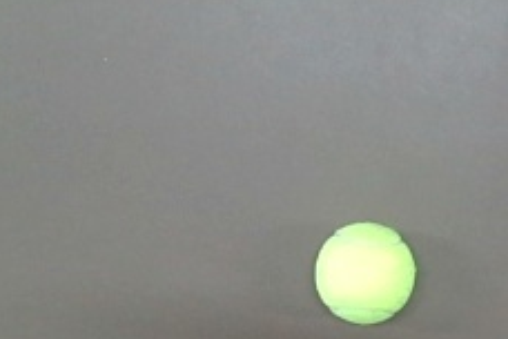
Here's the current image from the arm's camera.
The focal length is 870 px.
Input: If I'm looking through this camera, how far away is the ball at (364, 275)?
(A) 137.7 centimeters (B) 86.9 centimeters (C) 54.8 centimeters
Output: (C)
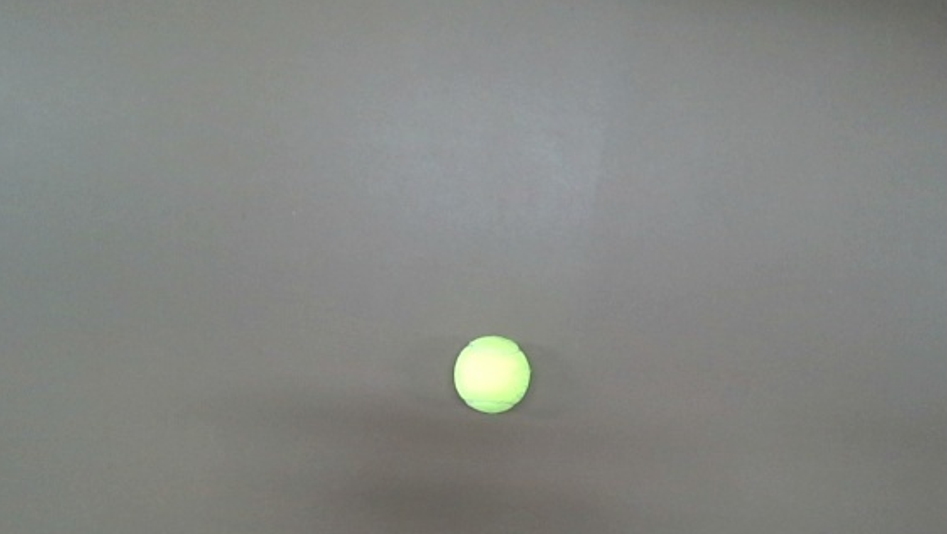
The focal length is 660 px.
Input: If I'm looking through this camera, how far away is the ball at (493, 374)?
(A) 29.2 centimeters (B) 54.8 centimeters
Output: (B)
